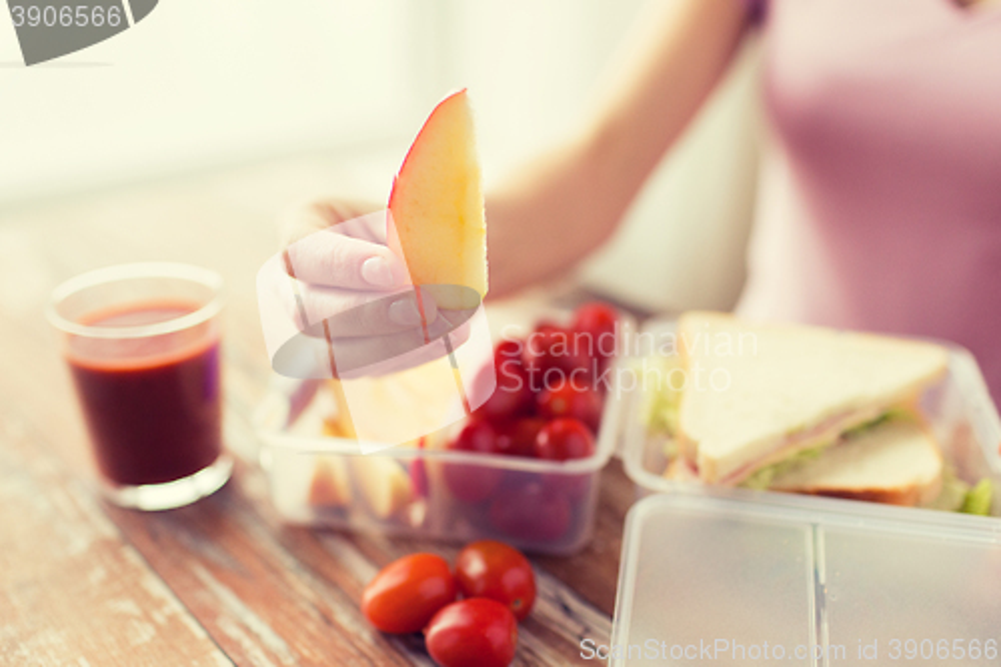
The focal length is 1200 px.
1. Under 0.9 metres from the camera, the sandwich?
Yes
2. How far back from the lens is the cherry tomato at (409,593) (metres)? Leave out the unit.
0.425
3. What depth would a depth sensor at the camera report for the point at (473,447) (metres)? Leave out the unit.
0.464
